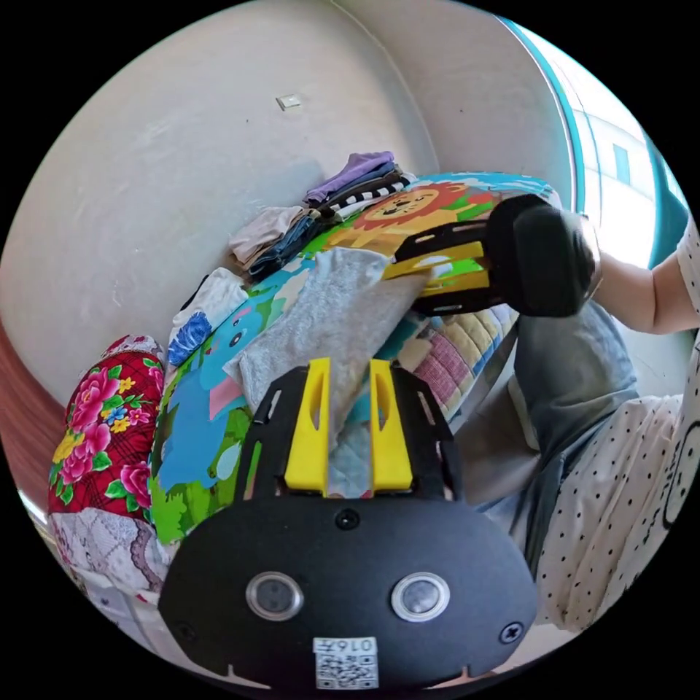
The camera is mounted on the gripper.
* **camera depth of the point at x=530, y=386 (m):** 0.352
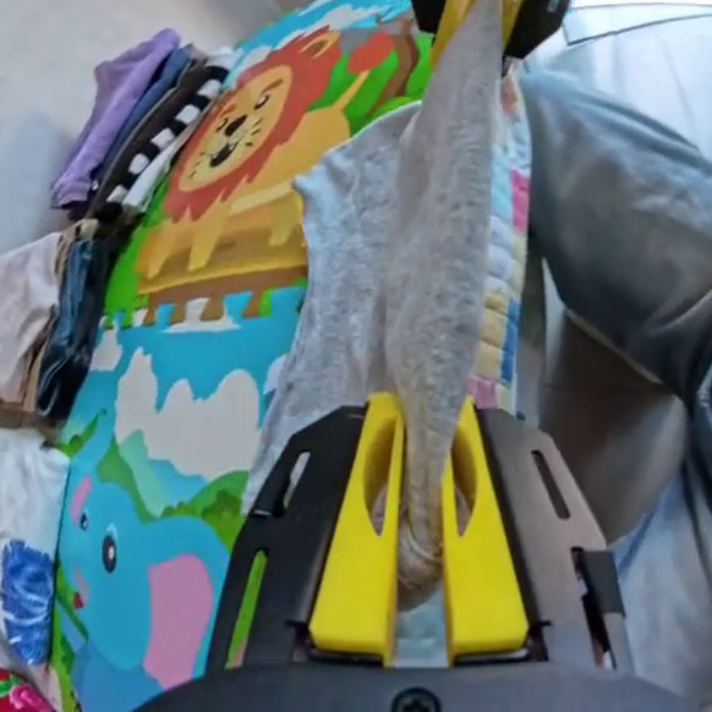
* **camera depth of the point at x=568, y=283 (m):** 0.484
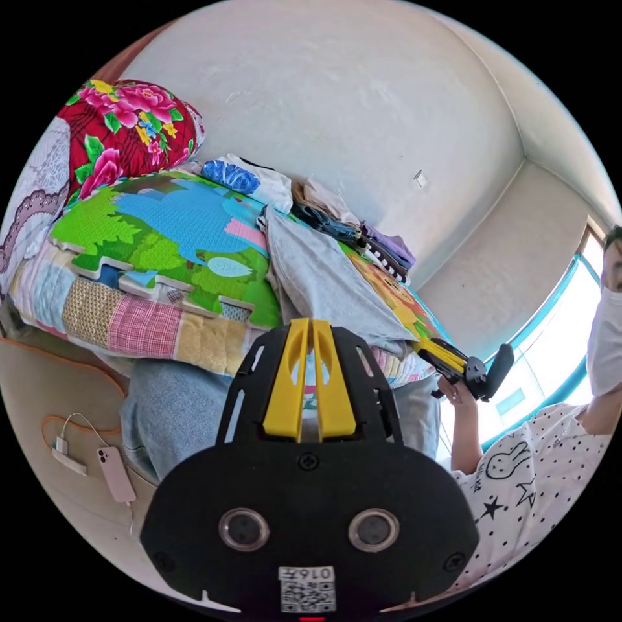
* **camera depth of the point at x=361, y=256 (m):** 0.893
